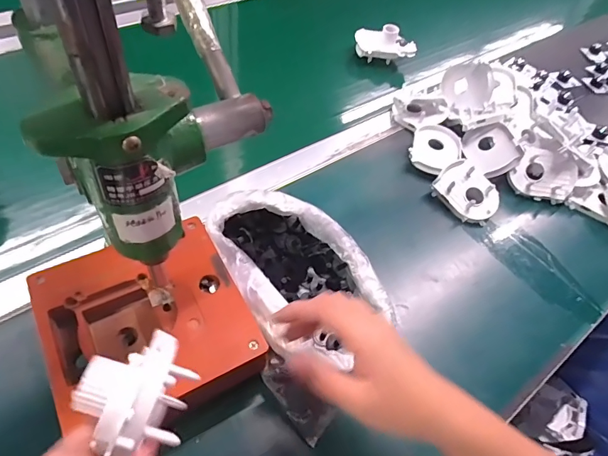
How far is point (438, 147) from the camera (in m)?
0.575
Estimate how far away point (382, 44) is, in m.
0.697
